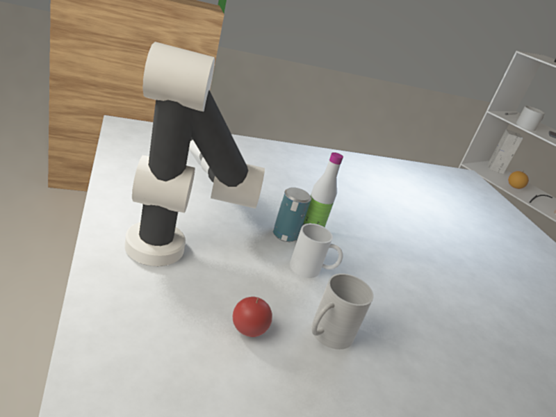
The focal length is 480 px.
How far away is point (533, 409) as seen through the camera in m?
0.906

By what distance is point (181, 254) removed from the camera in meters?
1.013

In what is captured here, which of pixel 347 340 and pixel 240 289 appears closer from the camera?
pixel 347 340

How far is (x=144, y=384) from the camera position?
0.740 m

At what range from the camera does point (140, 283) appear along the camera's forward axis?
924 millimetres

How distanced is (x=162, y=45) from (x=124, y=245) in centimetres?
42.0

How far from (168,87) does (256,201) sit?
335mm

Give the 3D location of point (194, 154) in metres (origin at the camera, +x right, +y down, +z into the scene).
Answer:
(-0.198, -0.127, 1.136)

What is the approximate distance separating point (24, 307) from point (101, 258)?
0.855 metres

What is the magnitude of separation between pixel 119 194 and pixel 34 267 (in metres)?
0.841

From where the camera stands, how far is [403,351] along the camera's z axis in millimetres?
950

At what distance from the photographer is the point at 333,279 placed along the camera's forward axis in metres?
0.916

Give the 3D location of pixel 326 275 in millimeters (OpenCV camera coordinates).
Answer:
(112, 153, 1100)

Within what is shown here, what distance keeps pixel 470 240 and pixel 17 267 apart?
156.6 cm

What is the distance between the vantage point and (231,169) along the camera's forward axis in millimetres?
977

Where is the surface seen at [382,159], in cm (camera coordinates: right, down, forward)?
(39.5, -18.5, 181.5)

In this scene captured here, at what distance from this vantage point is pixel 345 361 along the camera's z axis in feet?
2.914

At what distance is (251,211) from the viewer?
4.114 ft

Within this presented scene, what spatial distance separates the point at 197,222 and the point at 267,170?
15.74 inches

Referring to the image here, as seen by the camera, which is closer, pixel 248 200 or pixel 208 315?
pixel 208 315
